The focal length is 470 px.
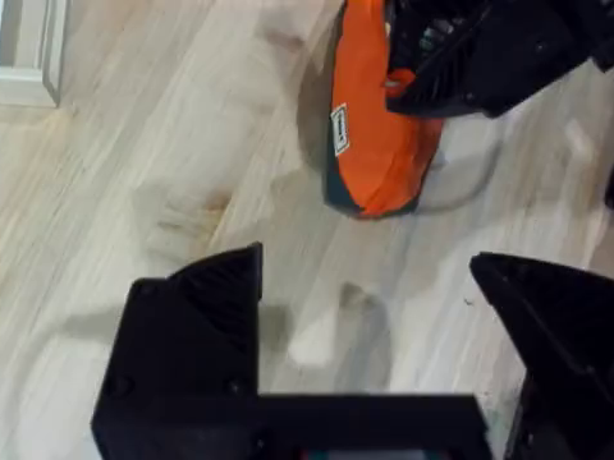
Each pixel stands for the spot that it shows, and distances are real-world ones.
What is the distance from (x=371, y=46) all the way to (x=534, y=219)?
0.736 ft

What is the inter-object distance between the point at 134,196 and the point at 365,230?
19.6 cm

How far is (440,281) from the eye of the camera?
1.359 feet

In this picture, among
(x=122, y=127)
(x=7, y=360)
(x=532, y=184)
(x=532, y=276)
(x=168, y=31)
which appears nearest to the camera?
(x=532, y=276)

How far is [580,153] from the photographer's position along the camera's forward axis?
47.7cm

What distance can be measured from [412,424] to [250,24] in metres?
0.403

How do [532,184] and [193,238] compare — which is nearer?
[193,238]

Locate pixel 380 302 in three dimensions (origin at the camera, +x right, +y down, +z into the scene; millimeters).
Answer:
(61, 61, 397)

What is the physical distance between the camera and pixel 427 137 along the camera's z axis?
34.6 centimetres

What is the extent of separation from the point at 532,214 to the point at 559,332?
310 mm

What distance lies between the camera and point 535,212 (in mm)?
451

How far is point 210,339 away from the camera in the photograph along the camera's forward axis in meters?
0.133

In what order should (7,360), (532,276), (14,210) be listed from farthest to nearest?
(14,210) → (7,360) → (532,276)

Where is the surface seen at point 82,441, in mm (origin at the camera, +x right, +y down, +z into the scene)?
(-162, 153, 321)

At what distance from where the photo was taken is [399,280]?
0.406 meters

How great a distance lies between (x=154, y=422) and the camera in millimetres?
101

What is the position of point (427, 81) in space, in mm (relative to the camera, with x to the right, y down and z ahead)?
(67, -83, 270)

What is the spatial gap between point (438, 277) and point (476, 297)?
38 mm

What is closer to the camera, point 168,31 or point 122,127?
point 122,127

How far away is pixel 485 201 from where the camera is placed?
442 millimetres

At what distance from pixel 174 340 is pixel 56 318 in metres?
0.257

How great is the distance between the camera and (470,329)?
16.17 inches

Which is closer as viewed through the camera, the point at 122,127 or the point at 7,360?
the point at 7,360
